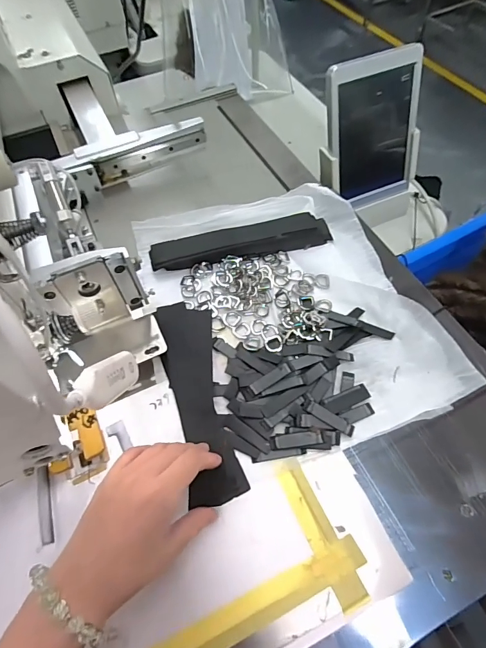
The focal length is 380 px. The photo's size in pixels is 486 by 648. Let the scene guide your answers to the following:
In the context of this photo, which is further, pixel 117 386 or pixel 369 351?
pixel 369 351

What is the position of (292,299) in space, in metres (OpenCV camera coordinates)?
(0.056, -0.028, 0.437)

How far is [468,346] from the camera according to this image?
1.334 feet

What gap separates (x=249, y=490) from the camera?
34.1 cm

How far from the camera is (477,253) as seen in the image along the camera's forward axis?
1.828ft

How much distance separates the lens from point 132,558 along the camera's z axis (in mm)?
247

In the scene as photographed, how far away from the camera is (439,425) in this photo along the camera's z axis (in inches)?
14.23

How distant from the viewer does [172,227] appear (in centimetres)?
47.6

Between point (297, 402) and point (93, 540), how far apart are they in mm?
202

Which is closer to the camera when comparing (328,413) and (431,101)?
(328,413)

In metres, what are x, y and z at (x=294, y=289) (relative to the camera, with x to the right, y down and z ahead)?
(0.060, -0.040, 0.445)

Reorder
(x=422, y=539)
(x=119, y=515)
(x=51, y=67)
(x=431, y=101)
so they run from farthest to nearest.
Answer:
(x=431, y=101), (x=51, y=67), (x=422, y=539), (x=119, y=515)

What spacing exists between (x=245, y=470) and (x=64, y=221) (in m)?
0.309

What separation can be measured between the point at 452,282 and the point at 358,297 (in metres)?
0.170

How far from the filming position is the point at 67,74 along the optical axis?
0.590 m

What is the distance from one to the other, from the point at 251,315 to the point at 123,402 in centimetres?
16.5

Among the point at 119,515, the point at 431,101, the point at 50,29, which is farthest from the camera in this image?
the point at 431,101

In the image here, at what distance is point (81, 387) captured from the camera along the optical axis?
230 mm

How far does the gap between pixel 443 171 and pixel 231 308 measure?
6.018 ft

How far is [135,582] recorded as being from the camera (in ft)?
0.810

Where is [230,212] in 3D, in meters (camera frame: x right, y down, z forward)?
(-0.016, -0.142, 0.483)

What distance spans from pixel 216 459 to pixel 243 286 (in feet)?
0.680
